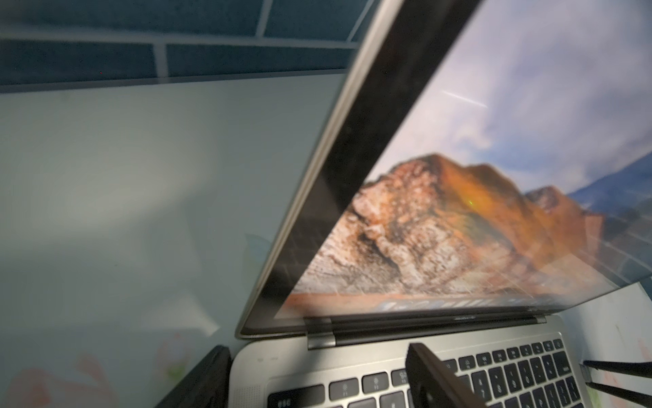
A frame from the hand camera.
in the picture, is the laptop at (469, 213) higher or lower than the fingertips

higher

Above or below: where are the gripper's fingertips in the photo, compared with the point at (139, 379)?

above

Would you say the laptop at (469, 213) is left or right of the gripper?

right

